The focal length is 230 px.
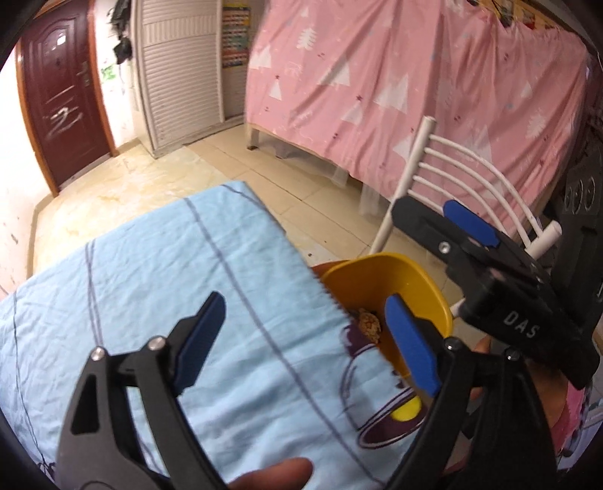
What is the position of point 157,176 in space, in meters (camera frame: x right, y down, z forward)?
(-1.143, -0.478, 1.499)

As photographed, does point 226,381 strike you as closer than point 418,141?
Yes

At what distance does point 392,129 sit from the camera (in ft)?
3.417

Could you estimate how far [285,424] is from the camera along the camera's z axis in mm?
135

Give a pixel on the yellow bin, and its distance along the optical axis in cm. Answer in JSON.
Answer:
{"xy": [381, 271], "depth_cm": 42.2}

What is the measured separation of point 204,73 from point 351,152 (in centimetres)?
150.4

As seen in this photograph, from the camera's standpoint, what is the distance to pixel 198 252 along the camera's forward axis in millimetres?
233

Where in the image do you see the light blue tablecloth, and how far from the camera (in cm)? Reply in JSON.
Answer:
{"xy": [158, 286], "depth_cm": 20.0}

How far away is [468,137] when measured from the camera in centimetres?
87.8

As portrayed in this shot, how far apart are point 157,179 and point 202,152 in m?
0.474

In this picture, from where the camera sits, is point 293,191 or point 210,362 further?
point 293,191

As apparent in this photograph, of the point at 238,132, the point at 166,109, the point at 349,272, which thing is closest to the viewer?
the point at 349,272

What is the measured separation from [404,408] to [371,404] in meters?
0.032

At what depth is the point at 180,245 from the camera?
0.773 ft

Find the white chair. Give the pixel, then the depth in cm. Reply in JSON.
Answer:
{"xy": [422, 142], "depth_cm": 42.0}

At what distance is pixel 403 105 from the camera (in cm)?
95.4

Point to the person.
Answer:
(274, 470)

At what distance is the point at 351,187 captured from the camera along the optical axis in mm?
1591

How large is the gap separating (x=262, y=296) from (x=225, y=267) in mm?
51

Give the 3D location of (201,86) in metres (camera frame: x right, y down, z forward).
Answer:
(-0.914, -1.334, 1.575)

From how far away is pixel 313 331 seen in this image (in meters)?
0.191
